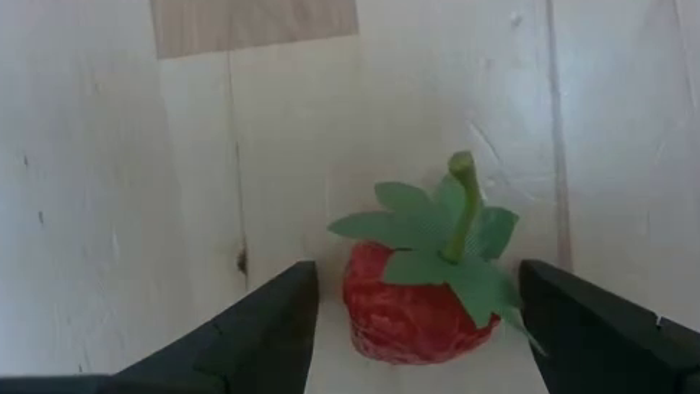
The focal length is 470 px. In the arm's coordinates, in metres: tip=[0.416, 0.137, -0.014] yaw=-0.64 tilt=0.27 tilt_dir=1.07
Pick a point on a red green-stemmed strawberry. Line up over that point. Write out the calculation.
Red green-stemmed strawberry: pixel (419, 300)
Where the gripper would land: (418, 276)
Offset right in the image ≈ -0.001 m
Offset up in the image ≈ -0.001 m
Image right, in the arm's axes = (cos(yaw), sin(yaw)) = (cos(-0.64), sin(-0.64)) = (0.802, -0.597)
Image up, in the arm's axes = (-sin(yaw), cos(yaw)) = (0.597, 0.802)
Move = offset right × image right + offset up × image up = -0.001 × (0.802, -0.597) + (-0.001) × (0.597, 0.802) = (-0.001, 0.000) m
Target = tip + move = (0.416, 0.137) + (-0.001, 0.000) = (0.415, 0.137) m
Length of the move = √((-0.001)² + 0.000²) = 0.001 m
Already lined up (within 0.02 m)? 0.001 < 0.02, so yes
